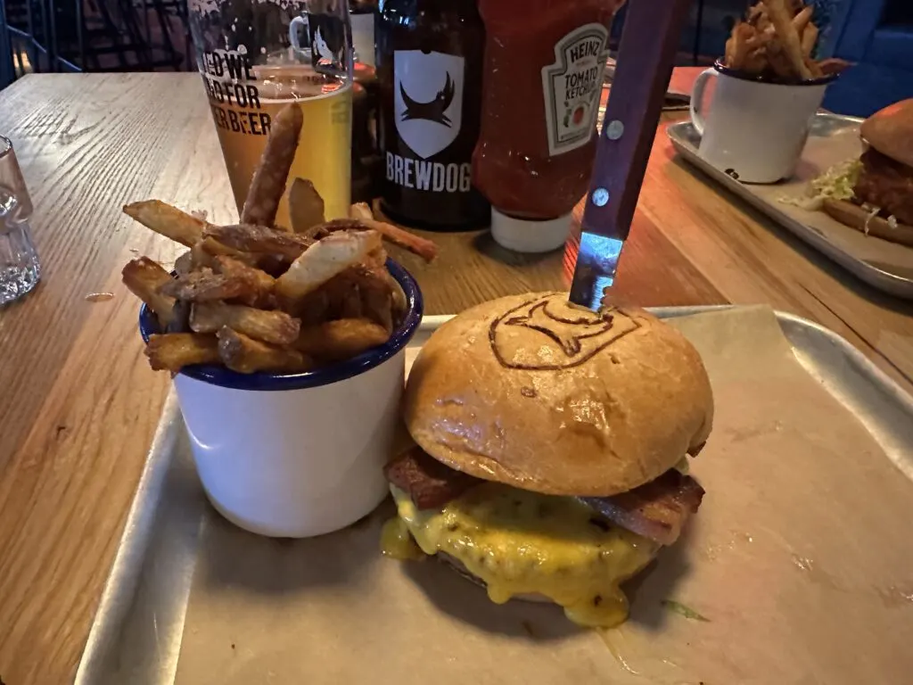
The real width of the french fries seen at <270, 277> is roughly 4 in.
The true width of the burger seen at <548, 451> is 5 in.
